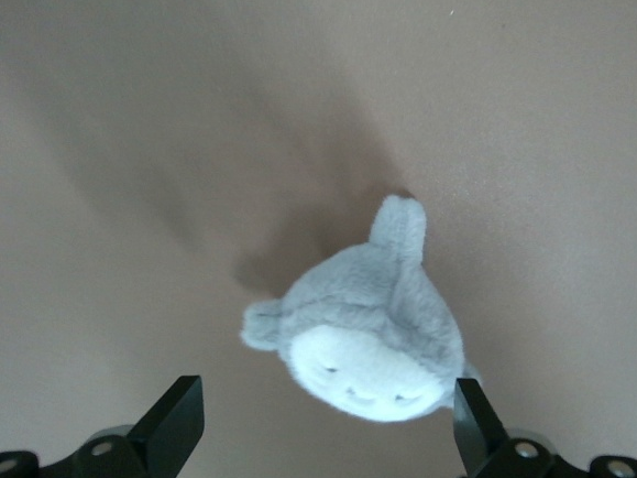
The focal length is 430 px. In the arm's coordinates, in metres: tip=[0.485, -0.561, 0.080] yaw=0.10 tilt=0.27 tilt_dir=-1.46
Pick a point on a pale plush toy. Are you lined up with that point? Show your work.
Pale plush toy: at (365, 334)
Spot straight below the gripper: (329, 385)
Offset right in the image ~ 0.014 m
Offset up in the image ~ 0.023 m
Image right, in the arm's axes = (cos(yaw), sin(yaw)) = (cos(0.10), sin(0.10)) = (0.995, 0.100)
Image up, in the arm's axes = (-sin(yaw), cos(yaw)) = (-0.100, 0.995)
Move = offset right * image right + offset up * image up = 0.014 * (0.995, 0.100) + 0.023 * (-0.100, 0.995) = (0.012, 0.024) m
New position = tip + move = (0.485, -0.561) + (0.012, 0.024) = (0.497, -0.537) m
Length of the move = sqrt(0.012**2 + 0.024**2) = 0.027 m
Lined up (within 0.02 m)? 0.027 >= 0.02, so no
